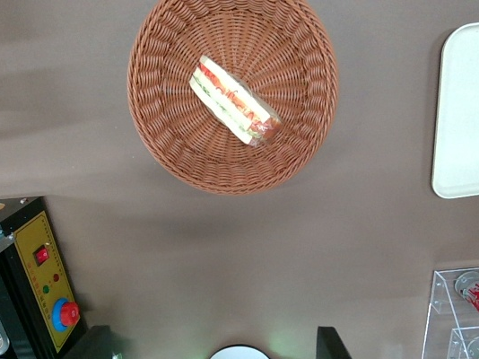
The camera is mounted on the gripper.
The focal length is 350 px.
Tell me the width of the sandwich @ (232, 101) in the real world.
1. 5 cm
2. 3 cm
1
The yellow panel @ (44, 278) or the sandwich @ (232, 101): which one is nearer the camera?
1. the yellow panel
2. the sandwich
2
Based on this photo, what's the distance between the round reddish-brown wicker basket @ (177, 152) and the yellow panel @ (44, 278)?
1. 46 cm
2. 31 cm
2
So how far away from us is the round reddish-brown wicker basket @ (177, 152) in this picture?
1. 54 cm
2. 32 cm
1
